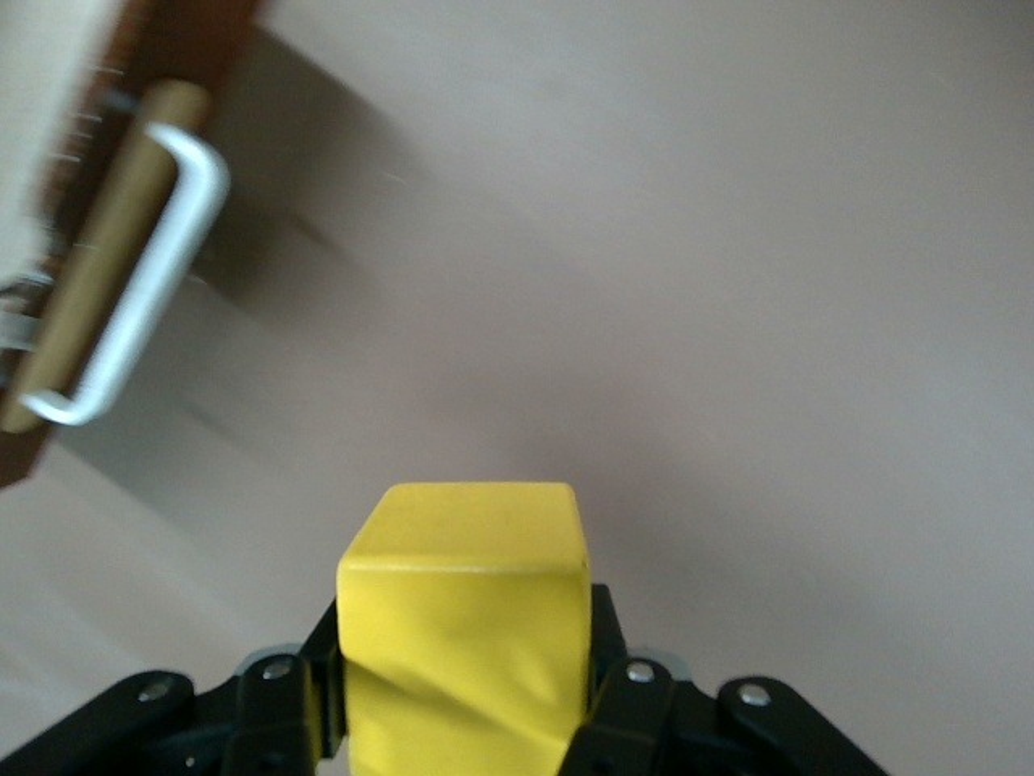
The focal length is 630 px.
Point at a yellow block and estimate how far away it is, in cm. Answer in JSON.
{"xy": [464, 607], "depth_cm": 11.9}
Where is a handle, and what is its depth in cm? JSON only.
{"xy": [202, 185], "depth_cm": 29.7}
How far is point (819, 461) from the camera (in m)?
0.426
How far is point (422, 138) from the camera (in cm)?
41.2
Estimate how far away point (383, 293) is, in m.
0.437
